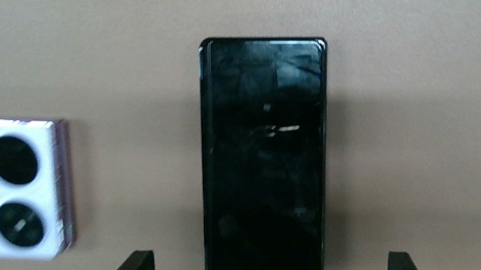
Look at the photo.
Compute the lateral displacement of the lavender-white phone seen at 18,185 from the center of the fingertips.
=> left by 154 mm
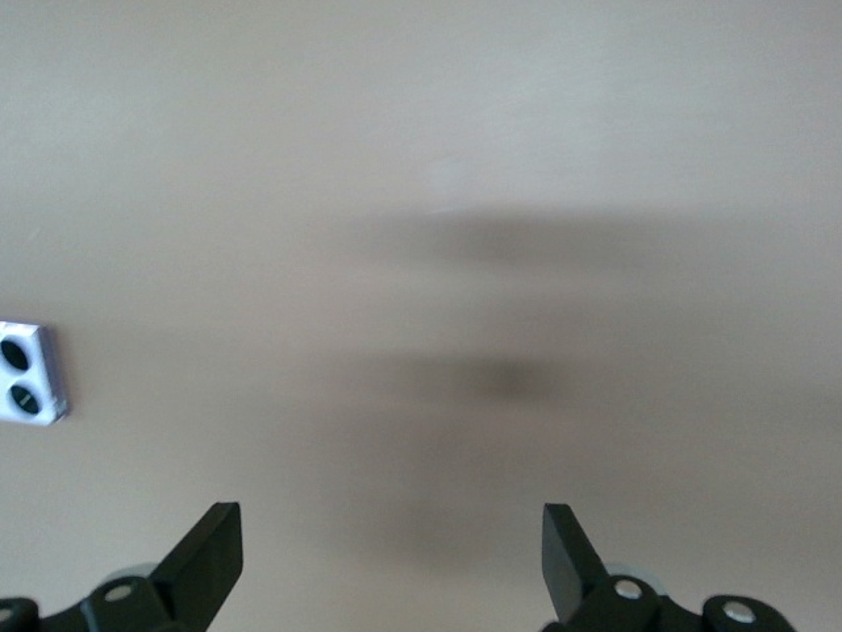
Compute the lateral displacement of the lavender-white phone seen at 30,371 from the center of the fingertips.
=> left by 316 mm
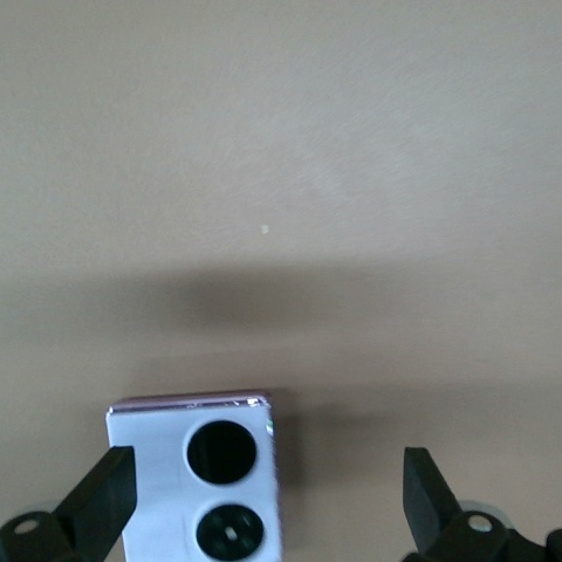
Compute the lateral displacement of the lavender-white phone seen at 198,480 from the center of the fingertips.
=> left by 36 mm
